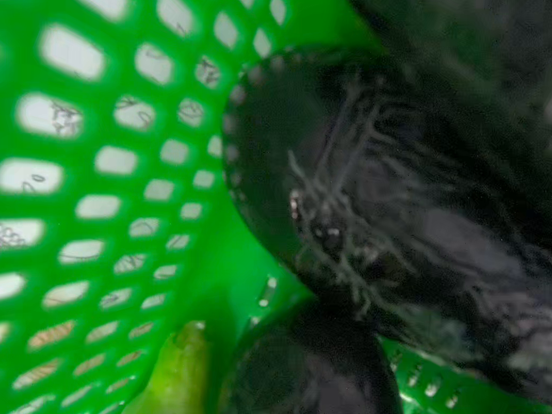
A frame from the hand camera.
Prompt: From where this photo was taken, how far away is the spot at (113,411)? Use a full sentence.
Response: Seen from the camera, the spot at (113,411) lies at a depth of 10.5 centimeters.

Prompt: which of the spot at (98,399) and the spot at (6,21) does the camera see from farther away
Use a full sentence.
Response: Comparing how far the spot at (98,399) and the spot at (6,21) are from the camera, the farther is the spot at (98,399).

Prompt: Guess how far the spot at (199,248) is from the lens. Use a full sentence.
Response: Looking through the camera, the spot at (199,248) is about 10.6 centimeters away.

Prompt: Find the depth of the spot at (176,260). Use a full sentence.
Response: The camera is separated from the spot at (176,260) by 10.4 centimeters.

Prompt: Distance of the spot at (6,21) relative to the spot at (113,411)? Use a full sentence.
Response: The distance separating the spot at (113,411) and the spot at (6,21) is roughly 9.3 centimeters.

